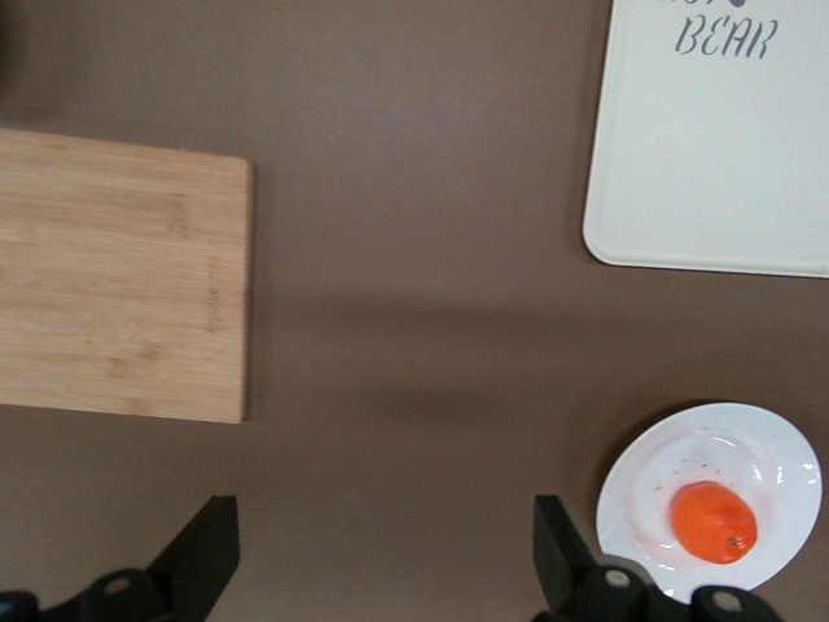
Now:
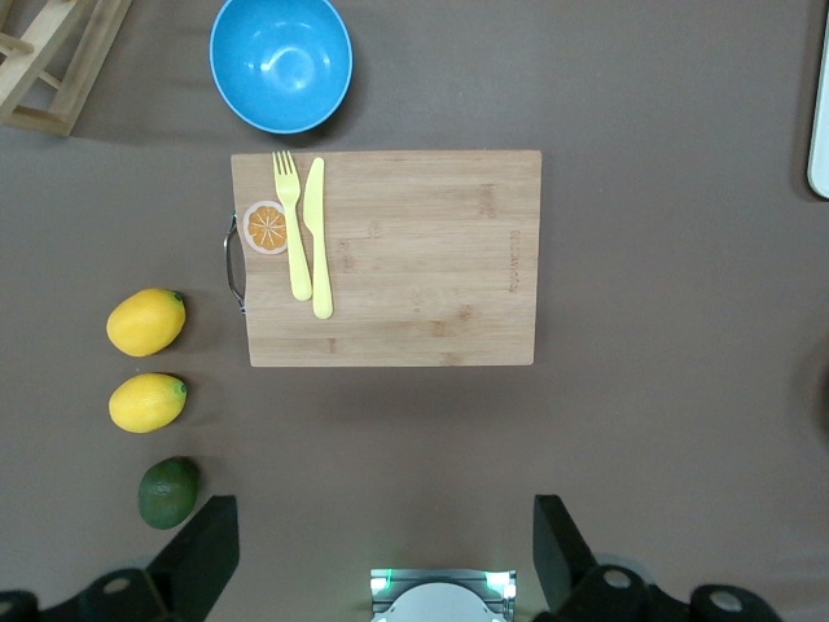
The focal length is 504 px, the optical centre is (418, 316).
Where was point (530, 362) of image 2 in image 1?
[237, 420]
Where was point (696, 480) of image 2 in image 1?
[446, 574]
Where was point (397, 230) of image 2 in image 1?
[59, 238]
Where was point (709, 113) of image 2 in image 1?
[468, 139]
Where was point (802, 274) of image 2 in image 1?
[576, 347]
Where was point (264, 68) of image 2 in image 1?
out of view
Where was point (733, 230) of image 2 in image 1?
[495, 286]
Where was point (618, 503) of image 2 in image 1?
[353, 594]
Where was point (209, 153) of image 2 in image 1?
out of view
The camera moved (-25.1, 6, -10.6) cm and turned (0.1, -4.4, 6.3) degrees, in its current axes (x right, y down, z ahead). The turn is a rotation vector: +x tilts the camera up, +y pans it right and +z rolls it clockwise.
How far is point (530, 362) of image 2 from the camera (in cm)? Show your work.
Match in image 1: (237, 420)
Lens distortion: small
Corrected for the turn = (237, 420) rotated by (-0.1, 4.4, -6.3) degrees = (292, 435)
Shift in x = 292 − 530 = -238 px
Pixels from centre = 292 − 418 = -126 px
Depth = (focal length × move right − pixels from centre × move ahead) ÷ shift = (504 × (-25.1) − (-126) × (-10.6)) ÷ (-238) = (-12650.4 − 1335.6) ÷ (-238) = -13986 ÷ (-238) = 58.8 cm
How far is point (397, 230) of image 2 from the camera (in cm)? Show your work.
Match in image 1: (59, 238)
Lens distortion: small
Corrected for the turn = (59, 238) rotated by (-0.1, 4.4, -6.3) degrees = (109, 279)
Shift in x = 109 − 397 = -288 px
Pixels from centre = 109 − 418 = -309 px
Depth = (focal length × move right − pixels from centre × move ahead) ÷ shift = (504 × (-25.1) − (-309) × (-10.6)) ÷ (-288) = (-12650.4 − 3275.4) ÷ (-288) = -15925.8 ÷ (-288) = 55.3 cm
